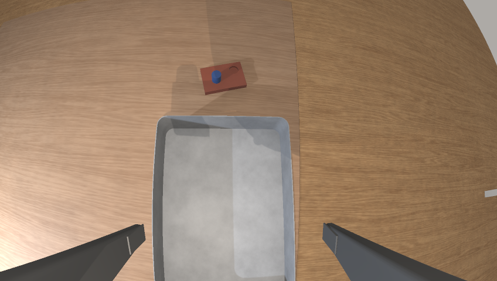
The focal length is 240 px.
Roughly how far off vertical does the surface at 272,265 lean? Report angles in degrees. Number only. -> 90
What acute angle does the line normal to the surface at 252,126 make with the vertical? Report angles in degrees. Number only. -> 88
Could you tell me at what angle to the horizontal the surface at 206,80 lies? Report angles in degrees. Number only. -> 1
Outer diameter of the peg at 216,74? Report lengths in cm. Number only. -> 2.4
